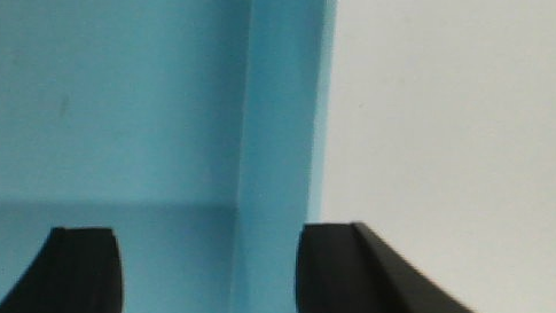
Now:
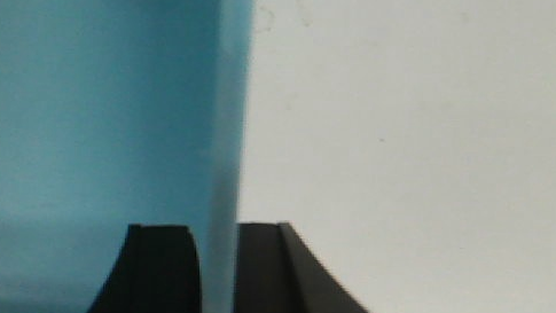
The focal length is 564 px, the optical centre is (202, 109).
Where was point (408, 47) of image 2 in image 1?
[384, 46]
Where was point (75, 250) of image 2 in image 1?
[160, 182]
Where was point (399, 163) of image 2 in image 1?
[383, 126]
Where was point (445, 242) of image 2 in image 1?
[418, 186]
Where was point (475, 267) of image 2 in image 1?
[440, 206]
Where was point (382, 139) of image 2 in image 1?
[370, 108]
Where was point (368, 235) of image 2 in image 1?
[365, 180]
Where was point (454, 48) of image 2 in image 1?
[412, 48]
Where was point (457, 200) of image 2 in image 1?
[423, 153]
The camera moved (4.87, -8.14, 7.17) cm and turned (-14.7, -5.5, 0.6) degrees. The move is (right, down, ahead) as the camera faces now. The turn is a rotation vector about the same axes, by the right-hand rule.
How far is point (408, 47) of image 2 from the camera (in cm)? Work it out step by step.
Match in image 1: (384, 46)
Lens distortion: small
With the camera's turn undone = (384, 46) rotated by (14.7, 5.5, -0.6) degrees = (459, -117)
Parallax in y = -117 - 47 = -164 px
Pixels from centre = -117 - 109 = -226 px
Depth = (focal length * move down - pixels from centre * move ahead) / parallax = (564 * (-8.14) - (-226) * 7.17) / (-164) = (-4590.96 - (-1620.42)) / (-164) = -2970.54 / (-164) = 18.1 cm
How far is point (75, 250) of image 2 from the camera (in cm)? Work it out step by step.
Match in image 1: (160, 182)
Lens distortion: small
With the camera's turn undone = (160, 182) rotated by (14.7, 5.5, -0.6) degrees = (215, 37)
Parallax in y = 37 - 250 = -213 px
Pixels from centre = 37 - 109 = -72 px
Depth = (focal length * move down - pixels from centre * move ahead) / parallax = (564 * (-8.14) - (-72) * 7.17) / (-213) = (-4590.96 - (-516.24)) / (-213) = -4074.72 / (-213) = 19.1 cm
